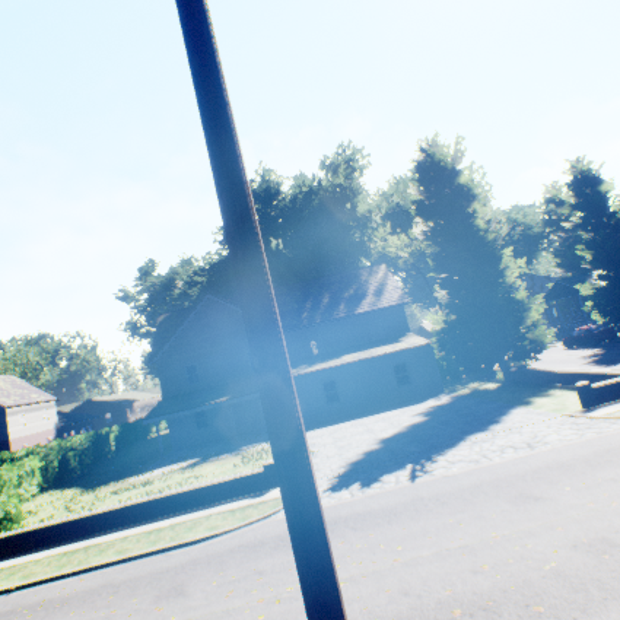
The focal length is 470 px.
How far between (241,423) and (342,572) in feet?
92.5

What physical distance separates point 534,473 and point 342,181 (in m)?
44.2

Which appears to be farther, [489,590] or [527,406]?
[527,406]

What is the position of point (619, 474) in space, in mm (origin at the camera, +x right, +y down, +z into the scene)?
(7016, 3708, 10767)

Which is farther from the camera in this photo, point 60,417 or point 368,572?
point 60,417

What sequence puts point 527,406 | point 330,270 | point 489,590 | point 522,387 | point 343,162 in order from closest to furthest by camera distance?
point 489,590 → point 527,406 → point 522,387 → point 330,270 → point 343,162

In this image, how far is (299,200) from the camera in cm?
5568

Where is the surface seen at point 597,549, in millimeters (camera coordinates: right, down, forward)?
(4783, 3956, 7967)

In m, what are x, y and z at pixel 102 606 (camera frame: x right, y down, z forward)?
(-4.53, 6.45, 10.61)

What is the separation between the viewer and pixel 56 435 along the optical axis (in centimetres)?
5971

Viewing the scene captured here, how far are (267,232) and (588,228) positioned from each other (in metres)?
33.1

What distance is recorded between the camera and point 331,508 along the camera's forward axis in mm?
13352

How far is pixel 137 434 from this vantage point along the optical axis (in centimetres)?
5202

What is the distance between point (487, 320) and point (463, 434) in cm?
1062

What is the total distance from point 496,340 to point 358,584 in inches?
795

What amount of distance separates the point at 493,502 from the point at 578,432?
5630 millimetres

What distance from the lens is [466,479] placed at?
1304 centimetres

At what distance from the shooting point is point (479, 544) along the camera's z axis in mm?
9128

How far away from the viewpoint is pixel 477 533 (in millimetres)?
9629

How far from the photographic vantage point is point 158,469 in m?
28.6

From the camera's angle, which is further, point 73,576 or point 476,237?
point 476,237

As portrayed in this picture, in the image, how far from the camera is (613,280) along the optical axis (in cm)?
3920

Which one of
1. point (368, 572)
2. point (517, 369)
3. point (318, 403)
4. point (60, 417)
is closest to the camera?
point (368, 572)
